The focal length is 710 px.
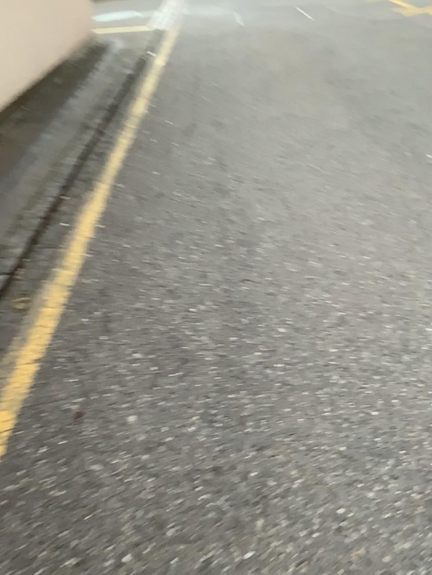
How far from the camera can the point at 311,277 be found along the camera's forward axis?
296cm

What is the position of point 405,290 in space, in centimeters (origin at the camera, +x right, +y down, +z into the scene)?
(74, 1, 280)

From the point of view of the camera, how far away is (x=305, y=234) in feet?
11.1

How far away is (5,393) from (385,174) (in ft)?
8.81

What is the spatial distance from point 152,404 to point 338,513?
71 cm

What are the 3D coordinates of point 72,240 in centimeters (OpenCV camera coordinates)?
(-71, -23, 350)

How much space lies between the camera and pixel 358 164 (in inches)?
171

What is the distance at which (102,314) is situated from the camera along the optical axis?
277cm

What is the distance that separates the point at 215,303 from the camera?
2.79 meters

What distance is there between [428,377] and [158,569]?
3.55 feet

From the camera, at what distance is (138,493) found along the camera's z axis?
182cm

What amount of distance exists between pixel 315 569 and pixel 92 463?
69 cm

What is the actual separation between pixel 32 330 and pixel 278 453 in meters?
1.18

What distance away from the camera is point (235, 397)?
220 centimetres

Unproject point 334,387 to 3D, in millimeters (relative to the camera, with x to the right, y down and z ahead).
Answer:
(371, 311, 2218)

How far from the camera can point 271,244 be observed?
130 inches

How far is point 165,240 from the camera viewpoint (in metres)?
3.42
